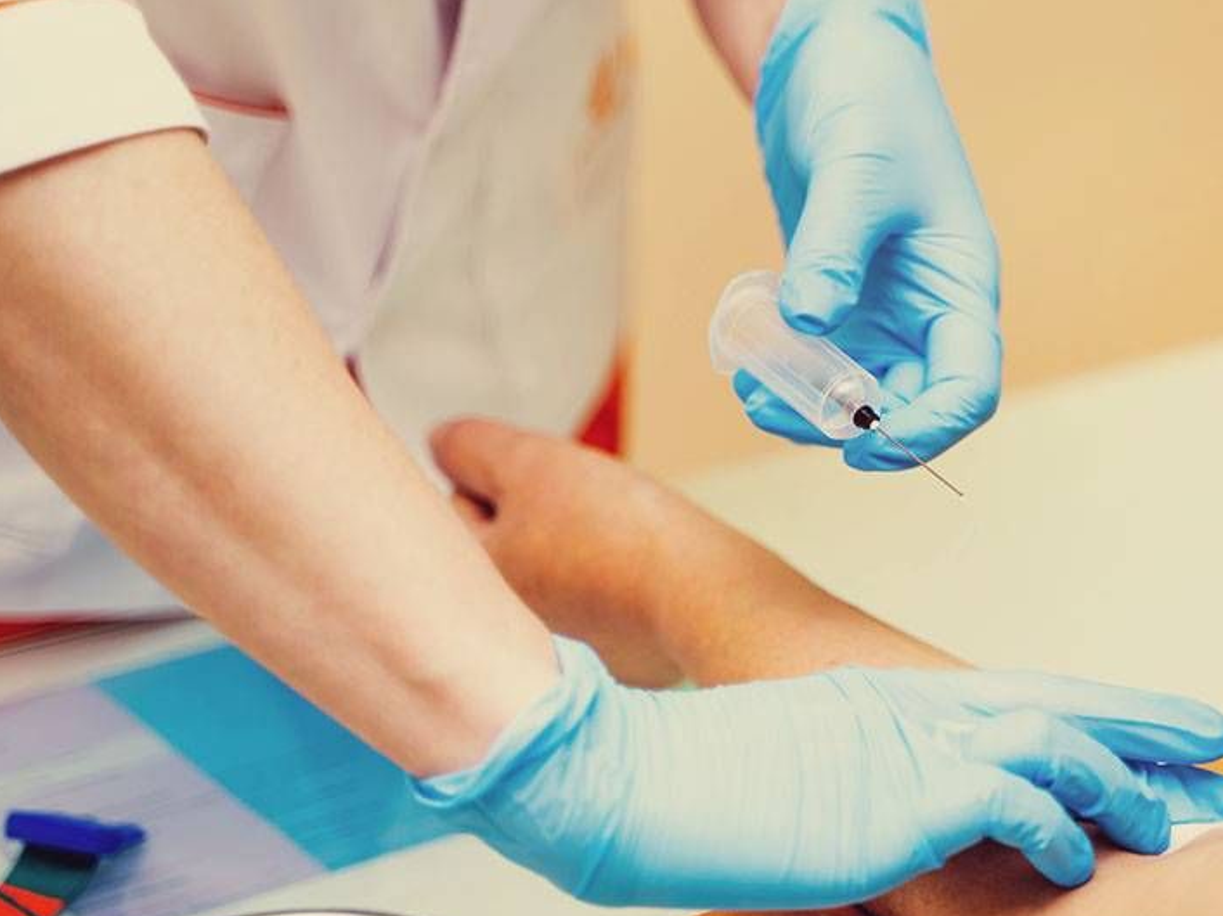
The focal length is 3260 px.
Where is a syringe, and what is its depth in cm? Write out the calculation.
Pixel: (797, 366)
Edges: (718, 300), (964, 494)
Size in the image = sqrt((964 - 718)**2 + (494 - 300)**2) = 313 px
Real size ~ 9.5 cm
Depth = focal length * real size / size in the image = 3260 * 9.5 / 313 = 98.9 cm
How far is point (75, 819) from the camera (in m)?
1.004
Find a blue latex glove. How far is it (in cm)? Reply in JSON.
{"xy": [828, 778], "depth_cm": 86.6}
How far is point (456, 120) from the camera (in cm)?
115.4
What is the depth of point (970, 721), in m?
0.891
